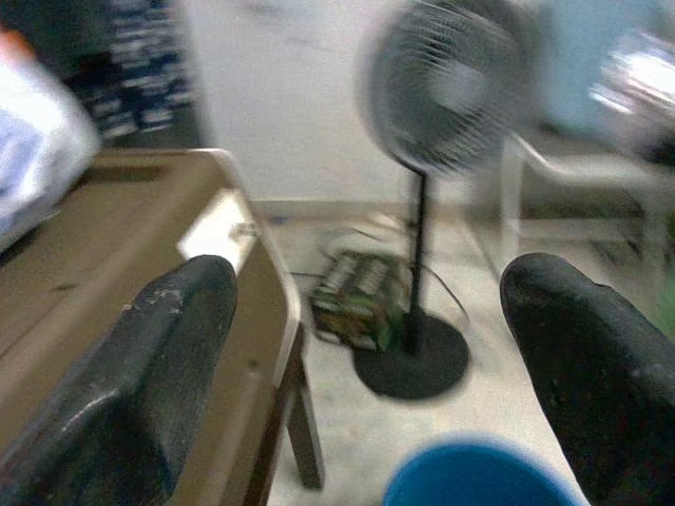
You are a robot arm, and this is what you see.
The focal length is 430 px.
If I'm looking through this camera, how far away is the point at (652, 327) in millimeters?
roughly 66 mm
Check whether the point at (419, 105) lies at a greater depth than the point at (370, 356). Yes or no?
no
Depth check: which is nearer the camera, the point at (182, 212) or the point at (428, 17)?
the point at (182, 212)
How far away from the viewer does the point at (416, 153) sit in millimeters?
roughly 650 mm
